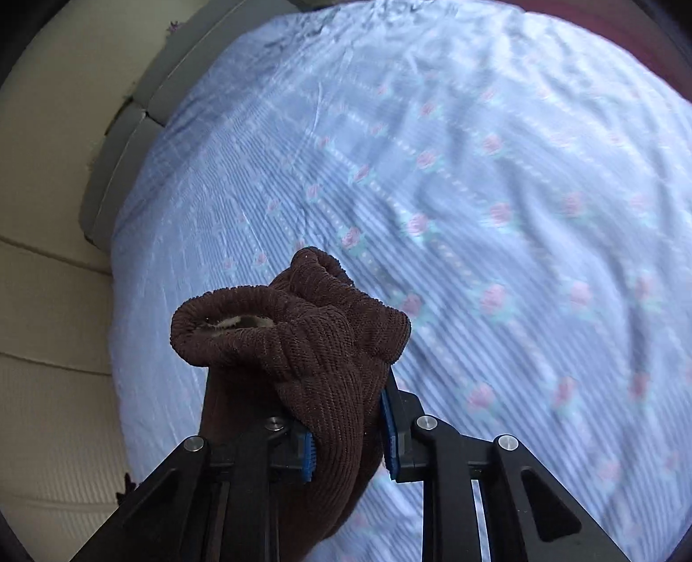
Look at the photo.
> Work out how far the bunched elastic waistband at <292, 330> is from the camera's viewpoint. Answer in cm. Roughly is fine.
8 cm
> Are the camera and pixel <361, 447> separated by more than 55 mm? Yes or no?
yes
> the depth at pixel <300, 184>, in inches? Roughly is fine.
12 in
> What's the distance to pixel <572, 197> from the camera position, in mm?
150 mm
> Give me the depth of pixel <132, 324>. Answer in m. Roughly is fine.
0.62 m
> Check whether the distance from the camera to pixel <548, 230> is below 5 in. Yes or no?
no
